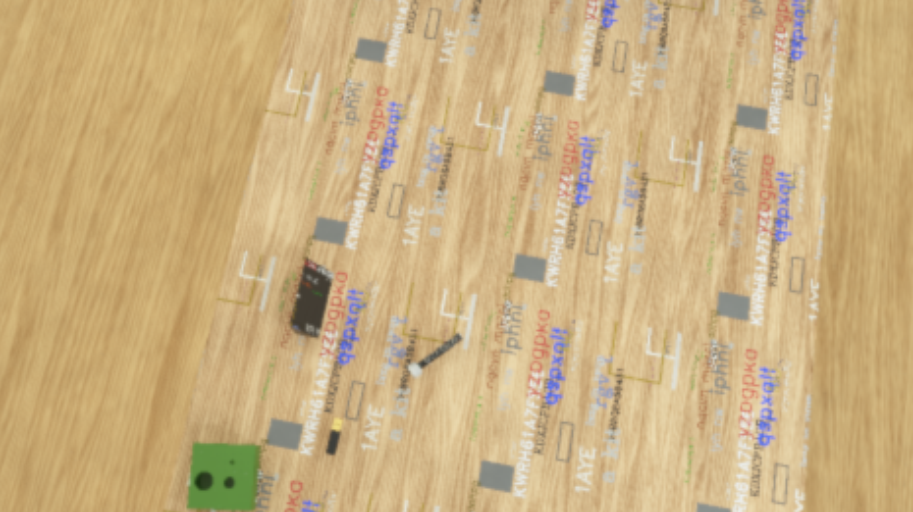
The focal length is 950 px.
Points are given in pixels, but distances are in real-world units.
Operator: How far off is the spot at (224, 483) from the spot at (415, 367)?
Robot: about 225 mm
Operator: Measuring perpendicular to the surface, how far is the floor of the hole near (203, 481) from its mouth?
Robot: about 24 mm
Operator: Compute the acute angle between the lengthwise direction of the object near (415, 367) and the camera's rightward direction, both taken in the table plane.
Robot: about 37°
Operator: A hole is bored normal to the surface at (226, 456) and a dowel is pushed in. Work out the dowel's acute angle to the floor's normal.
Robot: about 1°
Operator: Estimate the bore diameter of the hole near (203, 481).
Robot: about 19 mm
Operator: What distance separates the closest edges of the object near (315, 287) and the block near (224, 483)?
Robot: about 122 mm
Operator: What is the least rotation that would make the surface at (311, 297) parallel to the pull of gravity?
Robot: about 25°
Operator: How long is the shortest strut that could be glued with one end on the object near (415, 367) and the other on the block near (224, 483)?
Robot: about 173 mm
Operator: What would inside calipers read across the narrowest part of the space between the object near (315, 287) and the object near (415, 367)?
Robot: about 101 mm
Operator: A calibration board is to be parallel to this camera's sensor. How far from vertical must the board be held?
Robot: about 76°
